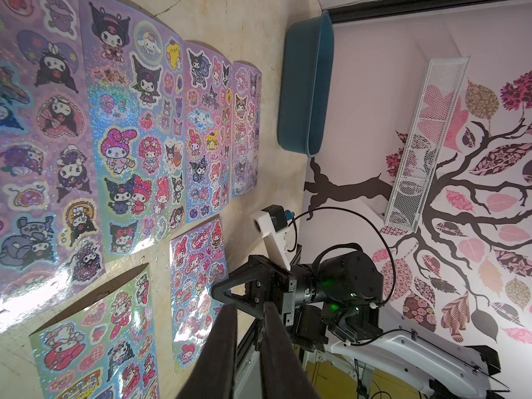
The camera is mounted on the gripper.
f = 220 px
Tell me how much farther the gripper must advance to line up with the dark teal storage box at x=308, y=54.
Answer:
0.376 m
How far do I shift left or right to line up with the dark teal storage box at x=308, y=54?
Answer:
0.108 m right
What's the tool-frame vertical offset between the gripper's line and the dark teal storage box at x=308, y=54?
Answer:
0.111 m up
